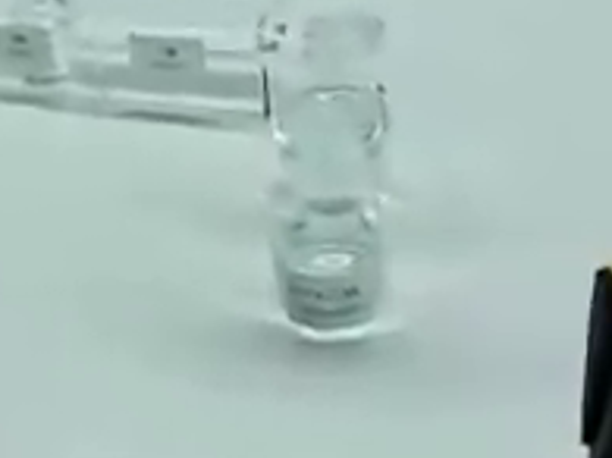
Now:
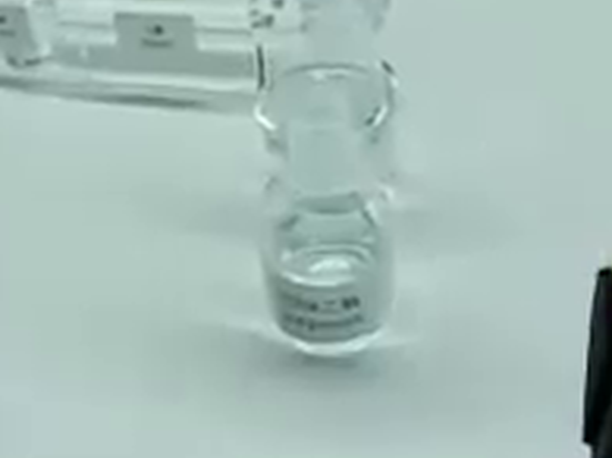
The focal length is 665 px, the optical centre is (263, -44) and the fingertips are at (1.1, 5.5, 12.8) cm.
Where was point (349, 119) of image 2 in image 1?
[349, 135]
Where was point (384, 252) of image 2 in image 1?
[380, 250]
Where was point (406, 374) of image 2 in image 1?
[401, 358]
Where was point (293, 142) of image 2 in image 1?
[303, 154]
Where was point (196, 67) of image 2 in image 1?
[205, 86]
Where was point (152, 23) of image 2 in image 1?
[164, 45]
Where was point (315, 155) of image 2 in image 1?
[319, 166]
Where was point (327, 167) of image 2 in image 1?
[330, 176]
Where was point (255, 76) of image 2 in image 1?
[261, 96]
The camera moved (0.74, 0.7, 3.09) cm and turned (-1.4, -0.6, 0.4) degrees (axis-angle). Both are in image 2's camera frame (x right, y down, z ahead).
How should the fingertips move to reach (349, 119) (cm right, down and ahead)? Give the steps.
Same point in image 1: (349, 135)
Lens distortion: too large to triangulate
Depth ~ 17.9 cm
Right of the camera = (x - centre x) * depth / focal length = (349 - 263) * 17.9 / 665 = 2.3 cm
Down from the camera = (y - centre y) * depth / focal length = (119 - (-44)) * 17.9 / 665 = 4.4 cm
From the fingertips = (right, down, depth) - fingertips = (2.3, 4.4, 17.9) - (1.1, 5.5, 12.8) = (1.2, -1.1, 5.1) cm
Is that point where the fingertips would close? no
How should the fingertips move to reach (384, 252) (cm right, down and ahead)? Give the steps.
Same point in image 1: (380, 250)
Lens distortion: too large to triangulate
Depth ~ 19.0 cm
Right of the camera ~ 3.8 cm
Down from the camera ~ 9.2 cm
From the fingertips = (right, down, depth) - fingertips = (3.8, 9.2, 19.0) - (1.1, 5.5, 12.8) = (2.7, 3.7, 6.2) cm
Is that point where the fingertips would close? no
